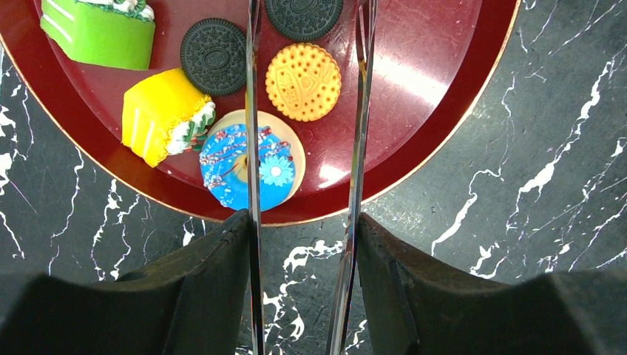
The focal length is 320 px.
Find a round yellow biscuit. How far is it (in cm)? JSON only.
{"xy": [303, 81], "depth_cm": 20.0}
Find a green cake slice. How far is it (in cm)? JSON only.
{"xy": [97, 34], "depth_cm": 16.7}
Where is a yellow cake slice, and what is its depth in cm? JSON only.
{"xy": [159, 115], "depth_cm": 18.0}
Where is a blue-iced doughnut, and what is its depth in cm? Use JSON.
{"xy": [225, 166], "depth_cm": 20.2}
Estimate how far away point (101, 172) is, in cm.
24.5
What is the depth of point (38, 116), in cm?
23.1
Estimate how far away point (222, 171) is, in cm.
20.2
